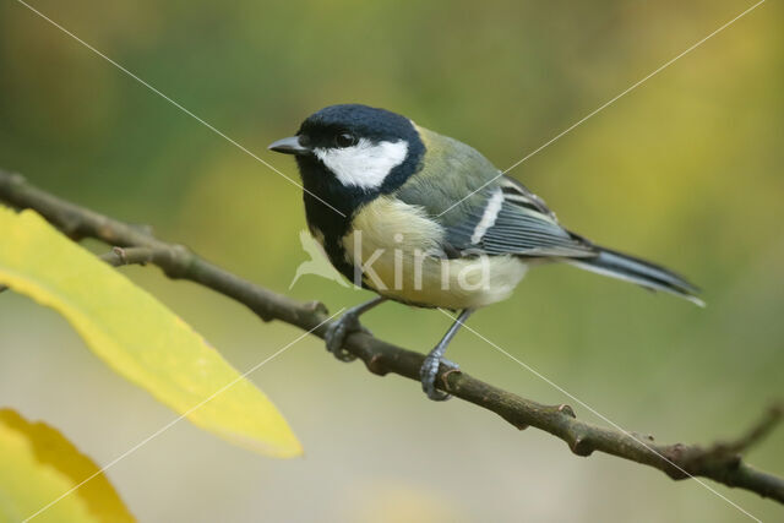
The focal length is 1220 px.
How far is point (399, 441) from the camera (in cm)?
42.1
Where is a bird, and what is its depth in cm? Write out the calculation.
Position in the image: (434, 222)
Edges: (268, 148), (702, 303)
Apparent size = sqrt((702 - 268)**2 + (303 - 148)**2) = 461 px
Actual size ~ 13.0 cm
Distance = focal length * actual size / apparent size = 1220 * 13.0 / 461 = 34.4 cm
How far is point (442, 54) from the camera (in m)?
0.377
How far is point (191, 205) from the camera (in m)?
0.365
